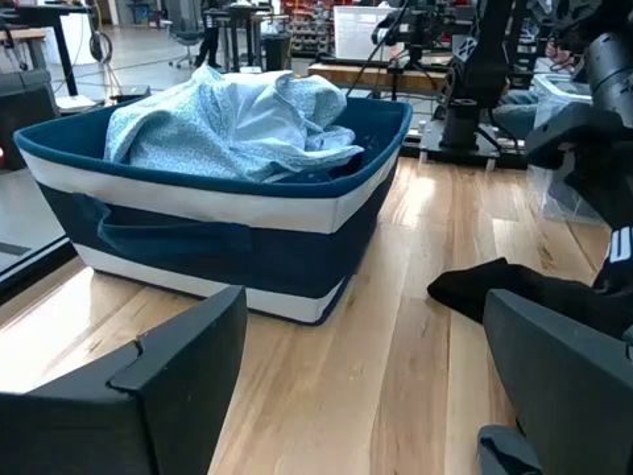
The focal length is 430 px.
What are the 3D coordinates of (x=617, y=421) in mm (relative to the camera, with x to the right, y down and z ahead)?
(46, 28, 63)

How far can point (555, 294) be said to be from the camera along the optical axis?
1.064ft

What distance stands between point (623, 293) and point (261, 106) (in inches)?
12.27

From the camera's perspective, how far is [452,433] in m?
0.259

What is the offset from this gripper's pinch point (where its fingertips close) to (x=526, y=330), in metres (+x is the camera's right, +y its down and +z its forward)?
(0.030, -0.001, -0.023)

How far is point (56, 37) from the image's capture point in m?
3.423

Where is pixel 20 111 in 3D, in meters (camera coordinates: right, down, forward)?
(-2.052, -0.873, 3.002)

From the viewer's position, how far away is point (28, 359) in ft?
1.014

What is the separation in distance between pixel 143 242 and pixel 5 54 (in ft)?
12.514

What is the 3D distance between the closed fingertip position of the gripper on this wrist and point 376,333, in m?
0.240

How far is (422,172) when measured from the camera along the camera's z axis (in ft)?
2.225

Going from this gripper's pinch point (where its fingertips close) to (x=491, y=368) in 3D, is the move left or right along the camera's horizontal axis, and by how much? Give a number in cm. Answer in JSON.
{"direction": "right", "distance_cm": 11.4}

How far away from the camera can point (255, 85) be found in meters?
0.372

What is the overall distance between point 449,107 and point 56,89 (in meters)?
3.828

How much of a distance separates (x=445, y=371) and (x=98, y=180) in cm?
28.1

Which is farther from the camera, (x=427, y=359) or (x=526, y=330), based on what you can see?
(x=427, y=359)

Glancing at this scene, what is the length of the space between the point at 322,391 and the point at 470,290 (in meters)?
0.158

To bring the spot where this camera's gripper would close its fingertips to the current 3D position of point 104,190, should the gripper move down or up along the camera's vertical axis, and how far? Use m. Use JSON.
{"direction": "up", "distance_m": 0.053}

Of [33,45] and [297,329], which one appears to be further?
[33,45]

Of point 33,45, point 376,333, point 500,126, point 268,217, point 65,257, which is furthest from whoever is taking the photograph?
point 33,45

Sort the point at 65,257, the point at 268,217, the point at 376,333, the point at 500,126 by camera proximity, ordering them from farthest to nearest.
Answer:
the point at 500,126, the point at 65,257, the point at 376,333, the point at 268,217

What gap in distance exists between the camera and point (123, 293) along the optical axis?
382 mm

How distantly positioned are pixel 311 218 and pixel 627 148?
0.784ft

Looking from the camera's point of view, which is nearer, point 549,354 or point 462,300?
point 549,354

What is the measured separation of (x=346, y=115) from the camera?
491 millimetres

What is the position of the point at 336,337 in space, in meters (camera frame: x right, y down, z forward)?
(0.016, 0.078, 0.335)

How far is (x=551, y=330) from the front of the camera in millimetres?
79
